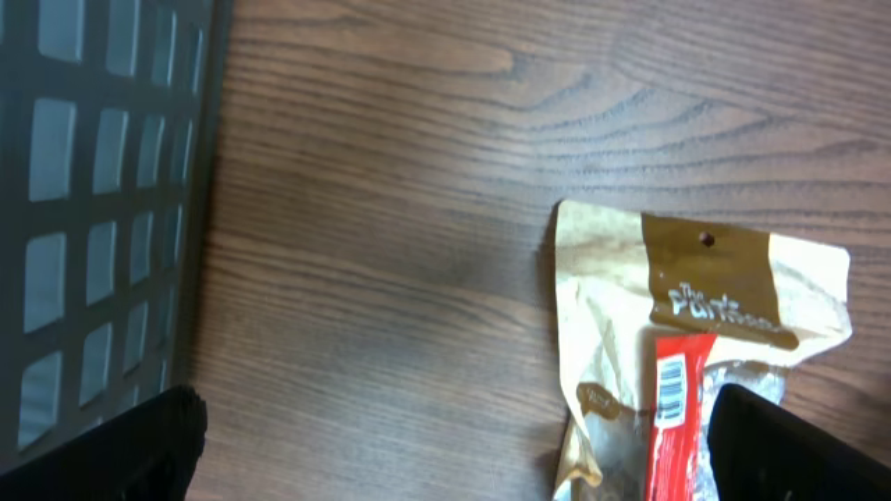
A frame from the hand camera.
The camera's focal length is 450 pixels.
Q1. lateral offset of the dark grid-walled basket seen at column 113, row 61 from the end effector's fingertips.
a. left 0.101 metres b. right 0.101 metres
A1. a

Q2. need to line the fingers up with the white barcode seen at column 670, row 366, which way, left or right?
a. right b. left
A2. a

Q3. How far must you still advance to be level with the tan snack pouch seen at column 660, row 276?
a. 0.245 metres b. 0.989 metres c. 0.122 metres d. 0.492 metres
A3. c

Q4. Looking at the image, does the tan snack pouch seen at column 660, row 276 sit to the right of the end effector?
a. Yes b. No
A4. a

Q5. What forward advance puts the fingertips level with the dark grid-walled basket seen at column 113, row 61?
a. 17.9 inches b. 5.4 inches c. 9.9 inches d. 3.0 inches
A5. d

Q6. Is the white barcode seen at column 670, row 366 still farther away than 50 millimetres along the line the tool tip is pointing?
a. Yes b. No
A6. a

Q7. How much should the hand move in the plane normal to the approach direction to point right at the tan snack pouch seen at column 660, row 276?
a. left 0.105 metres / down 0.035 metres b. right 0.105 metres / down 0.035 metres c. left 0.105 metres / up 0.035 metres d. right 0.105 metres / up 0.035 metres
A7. b

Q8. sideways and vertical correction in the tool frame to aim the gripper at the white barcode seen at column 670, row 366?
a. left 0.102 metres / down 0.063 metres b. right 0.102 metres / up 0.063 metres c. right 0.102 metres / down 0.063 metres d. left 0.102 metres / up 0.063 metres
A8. c

